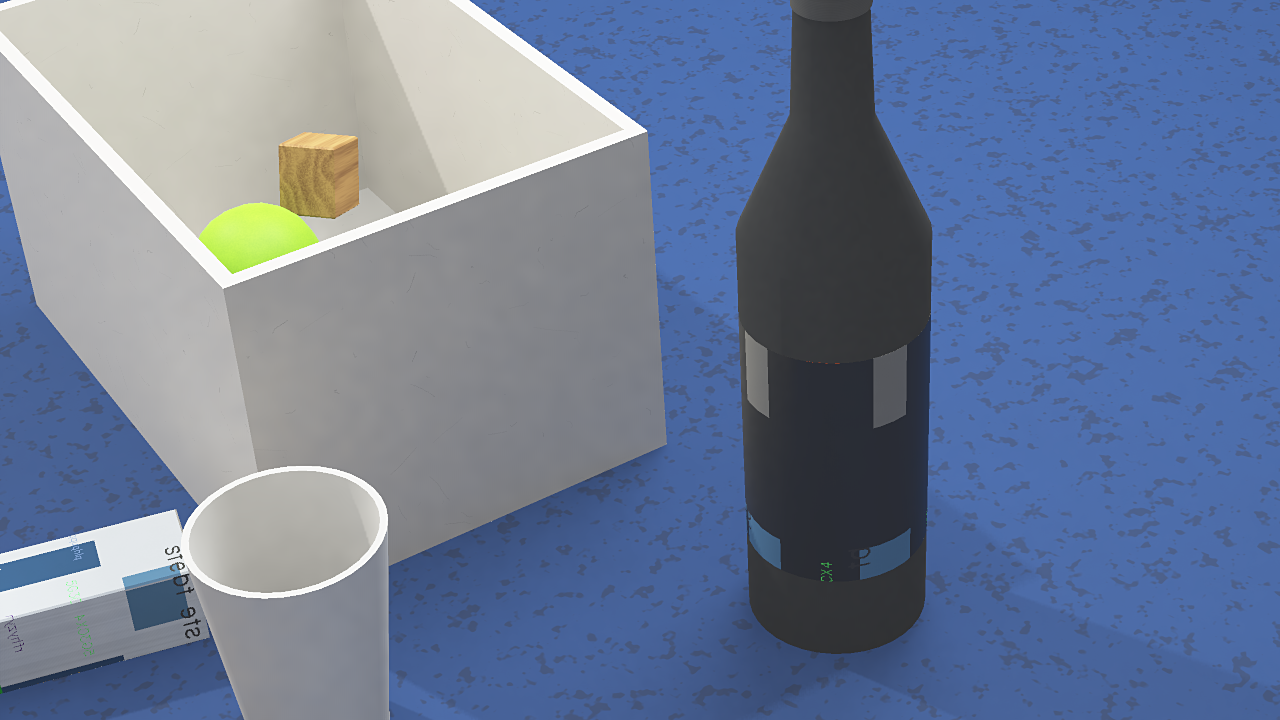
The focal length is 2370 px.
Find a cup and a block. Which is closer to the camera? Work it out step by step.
Cup: at (308, 628), depth ~ 89.2 cm
Block: at (319, 174), depth ~ 113.4 cm
Comparison: 89.2 < 113.4
Closer to the camera: cup
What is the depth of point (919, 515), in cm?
97.4
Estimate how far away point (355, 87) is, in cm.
127.9
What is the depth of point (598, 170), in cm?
101.4
